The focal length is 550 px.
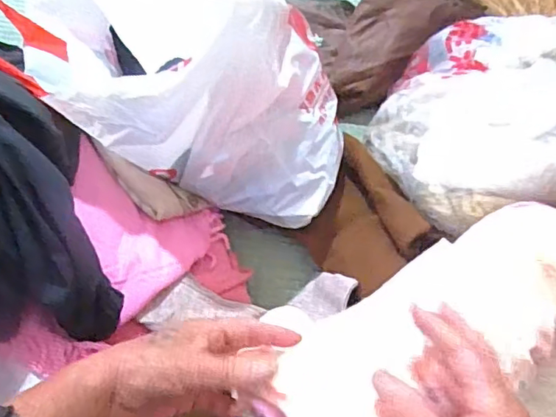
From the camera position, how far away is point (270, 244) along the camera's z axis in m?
0.647

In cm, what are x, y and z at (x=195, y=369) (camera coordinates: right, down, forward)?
(-5.0, 9.6, 33.3)

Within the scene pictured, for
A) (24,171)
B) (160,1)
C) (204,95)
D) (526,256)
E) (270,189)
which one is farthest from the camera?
(160,1)

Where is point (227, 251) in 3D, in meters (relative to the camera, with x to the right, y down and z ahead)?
(-0.059, 0.048, 0.624)

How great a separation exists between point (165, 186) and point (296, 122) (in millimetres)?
159

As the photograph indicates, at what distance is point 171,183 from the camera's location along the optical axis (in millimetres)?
609

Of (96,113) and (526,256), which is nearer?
(526,256)

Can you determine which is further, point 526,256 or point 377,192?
point 377,192

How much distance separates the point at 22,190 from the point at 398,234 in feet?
1.261

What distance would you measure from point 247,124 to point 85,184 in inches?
7.08

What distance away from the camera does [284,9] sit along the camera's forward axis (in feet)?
1.760

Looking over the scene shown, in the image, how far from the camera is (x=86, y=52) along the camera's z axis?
605mm

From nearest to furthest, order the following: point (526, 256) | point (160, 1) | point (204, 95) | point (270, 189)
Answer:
point (526, 256) → point (204, 95) → point (270, 189) → point (160, 1)

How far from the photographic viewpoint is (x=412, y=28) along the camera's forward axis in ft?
2.458

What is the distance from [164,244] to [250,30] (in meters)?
0.238

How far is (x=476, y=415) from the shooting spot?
0.294 m

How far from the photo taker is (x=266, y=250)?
0.643m

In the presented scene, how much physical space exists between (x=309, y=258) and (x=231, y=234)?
0.093 m

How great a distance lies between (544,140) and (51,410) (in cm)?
51.0

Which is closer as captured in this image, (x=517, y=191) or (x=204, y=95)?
(x=204, y=95)

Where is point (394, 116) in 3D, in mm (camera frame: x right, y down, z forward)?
(134, -109, 668)

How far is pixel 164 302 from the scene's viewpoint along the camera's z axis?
0.546 m

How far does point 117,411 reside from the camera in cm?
33.1
